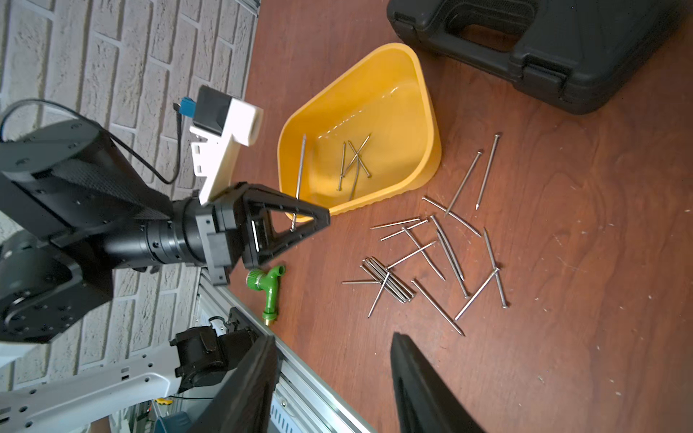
Relative to the gripper, the green hose fitting at (261, 281) is on the left.
The fingertips would draw level with the green hose fitting at (261, 281) after a forward move of 29.7 cm.
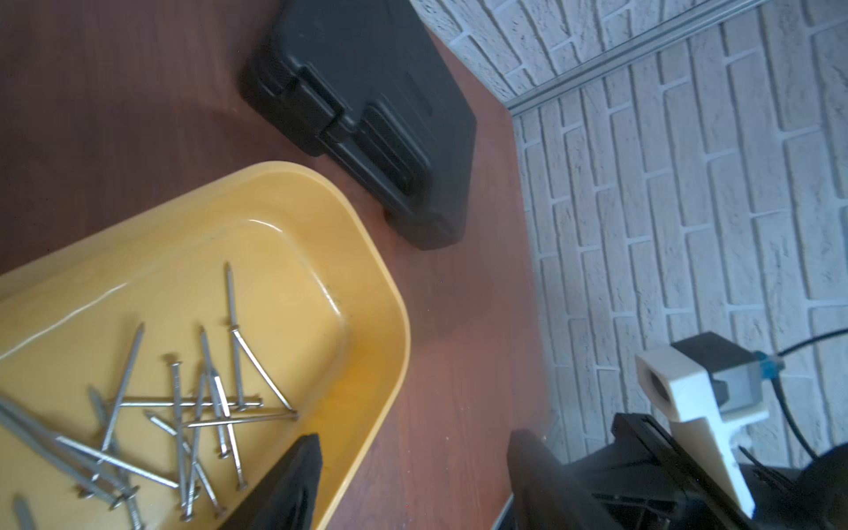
Relative to the gripper, the black plastic case at (346, 76) is on the left.
The fingertips would draw level with the black plastic case at (346, 76) after a forward move of 18.3 cm.
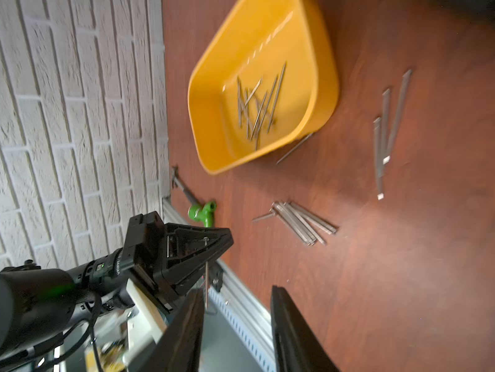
Relative to the gripper, the green tap fitting at (200, 213) is on the left.
The fingertips would draw level with the green tap fitting at (200, 213) after a forward move of 35.2 cm.
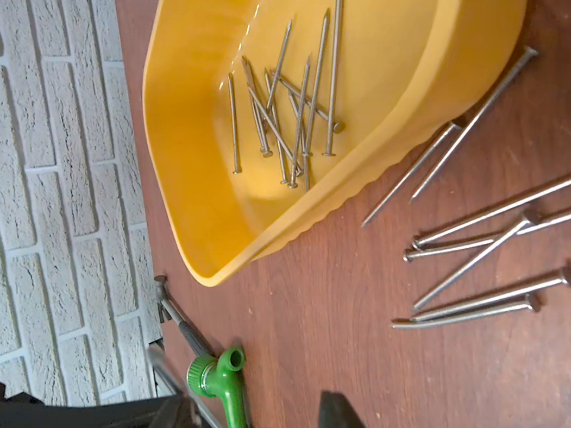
Relative to the gripper, the green tap fitting at (215, 379) is on the left.
The fingertips would draw level with the green tap fitting at (215, 379) after a forward move of 19.2 cm.
